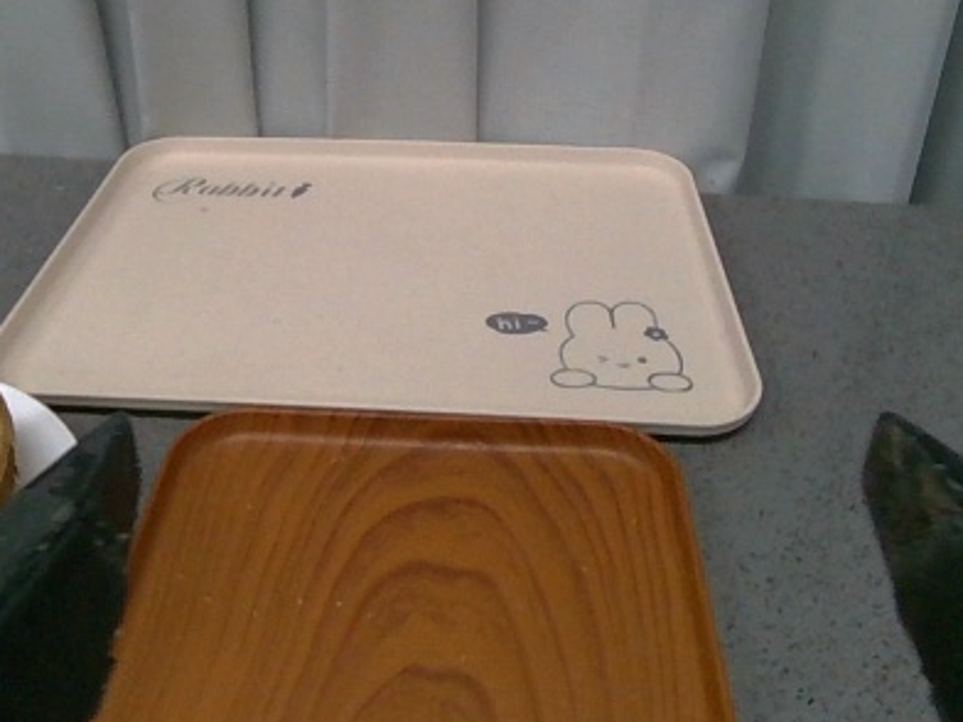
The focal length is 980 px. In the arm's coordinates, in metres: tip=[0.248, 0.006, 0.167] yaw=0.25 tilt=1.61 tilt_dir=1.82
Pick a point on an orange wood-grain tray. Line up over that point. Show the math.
Orange wood-grain tray: at (382, 600)
Where the gripper would land: below the image
Gap right in the image ≈ -0.024 m
Gap up in the image ≈ 0.183 m
Image right, in the arm's axes = (cos(yaw), sin(yaw)) = (cos(0.25), sin(0.25)) = (0.969, 0.247)
Image up, in the arm's axes = (-sin(yaw), cos(yaw)) = (-0.247, 0.969)
Move = gap right × image right + gap up × image up = -0.024 × (0.969, 0.247) + 0.183 × (-0.247, 0.969) = (-0.068, 0.171) m
Goal = tip + move = (0.248, 0.006) + (-0.068, 0.171) = (0.180, 0.177) m
Distance to move = √((-0.068)² + 0.171²) = 0.184 m
Lined up to begin with (within 0.02 m)? 0.184 ≥ 0.02, so no
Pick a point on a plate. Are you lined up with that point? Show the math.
Plate: at (42, 438)
Where the gripper would land: below the image
Gap right in the image ≈ -0.162 m
Gap up in the image ≈ 0.233 m
Image right, in the arm's axes = (cos(yaw), sin(yaw)) = (cos(0.25), sin(0.25)) = (0.969, 0.247)
Image up, in the arm's axes = (-sin(yaw), cos(yaw)) = (-0.247, 0.969)
Move = gap right × image right + gap up × image up = -0.162 × (0.969, 0.247) + 0.233 × (-0.247, 0.969) = (-0.215, 0.186) m
Goal = tip + move = (0.248, 0.006) + (-0.215, 0.186) = (0.033, 0.192) m
Distance to move = √((-0.215)² + 0.186²) = 0.284 m
Lined up (within 0.02 m)? 0.284 ≥ 0.02, so no
